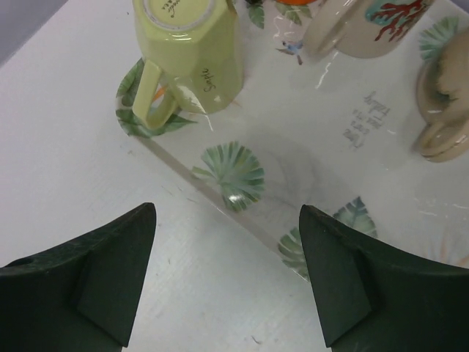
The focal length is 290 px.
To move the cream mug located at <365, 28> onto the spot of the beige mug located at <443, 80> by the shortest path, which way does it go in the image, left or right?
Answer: right
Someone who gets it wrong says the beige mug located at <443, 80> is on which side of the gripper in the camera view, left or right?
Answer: left
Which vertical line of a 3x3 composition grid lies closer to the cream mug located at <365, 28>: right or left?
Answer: right
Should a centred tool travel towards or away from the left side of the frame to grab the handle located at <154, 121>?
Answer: towards
